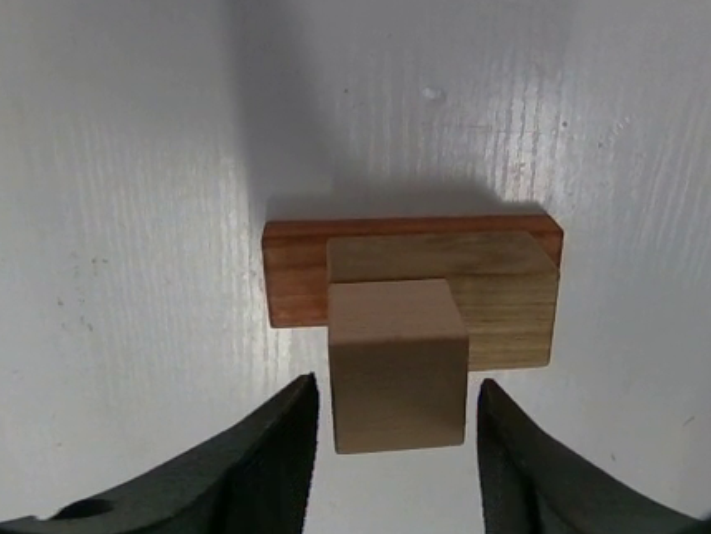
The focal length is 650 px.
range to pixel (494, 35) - 18.1 cm
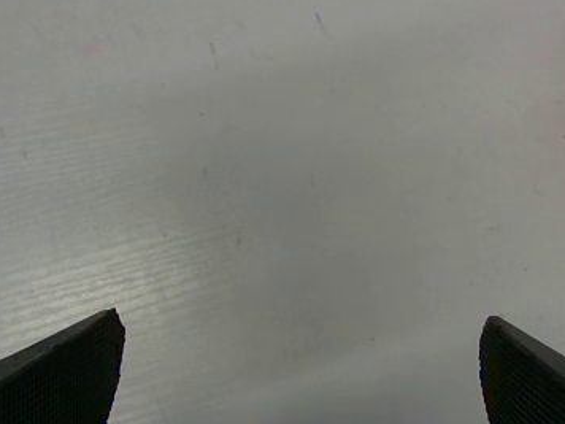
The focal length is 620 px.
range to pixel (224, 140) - 33.8 cm
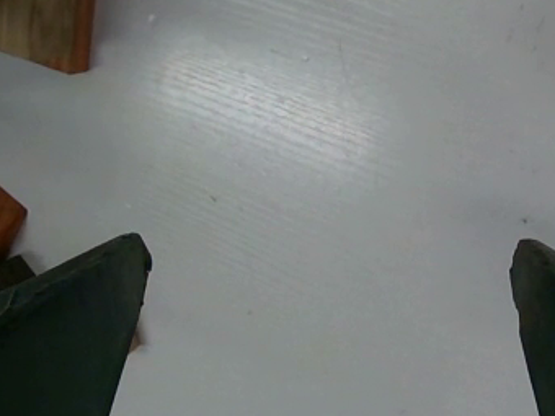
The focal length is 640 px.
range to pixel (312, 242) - 33.8 cm
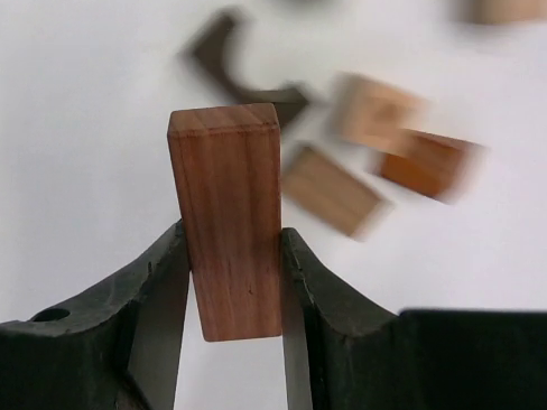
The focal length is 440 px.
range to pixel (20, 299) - 25.5 cm
